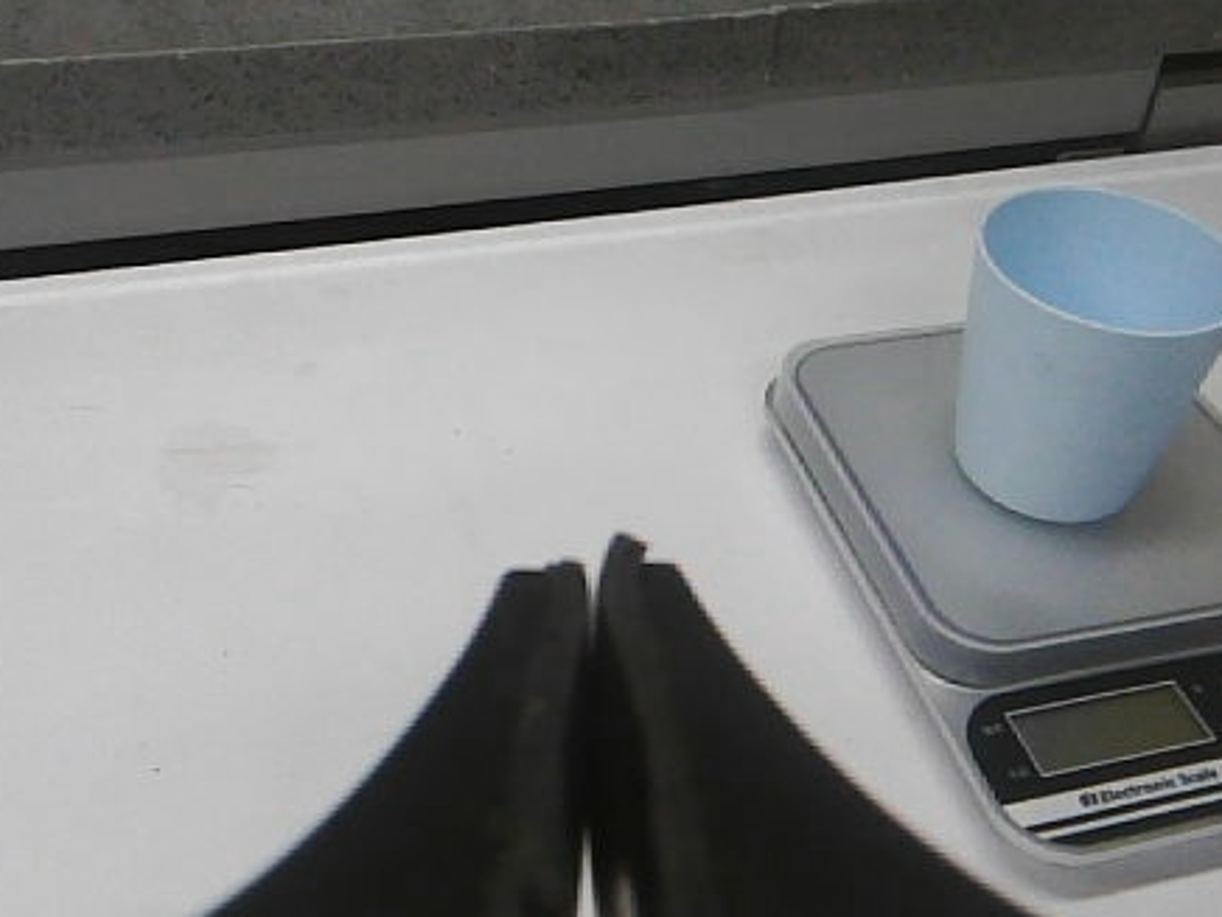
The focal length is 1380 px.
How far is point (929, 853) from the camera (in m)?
0.070
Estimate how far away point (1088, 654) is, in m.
0.395
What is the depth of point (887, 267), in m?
0.596
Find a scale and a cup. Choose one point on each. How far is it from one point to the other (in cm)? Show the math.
Scale: pixel (1156, 674), depth ≈ 40.0 cm
Cup: pixel (1105, 399), depth ≈ 38.2 cm
Difference in the image plane ≈ 8.2 cm
Depth difference = 40.0 − 38.2 = 1.8 cm
Straight-line distance = √(difference in the image plane² + depth difference²) = √(8.2² + 1.8²) = 8.4 cm
